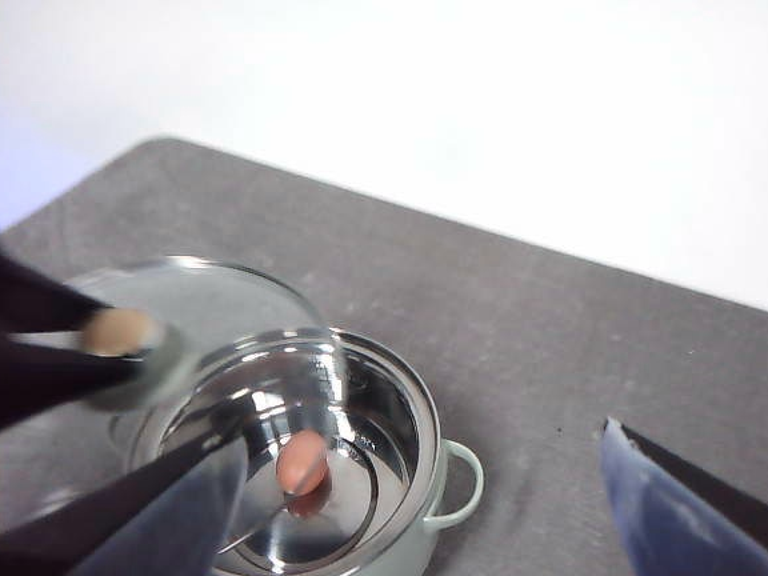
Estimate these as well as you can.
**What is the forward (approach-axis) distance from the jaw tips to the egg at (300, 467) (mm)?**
307

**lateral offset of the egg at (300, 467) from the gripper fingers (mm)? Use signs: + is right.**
-103

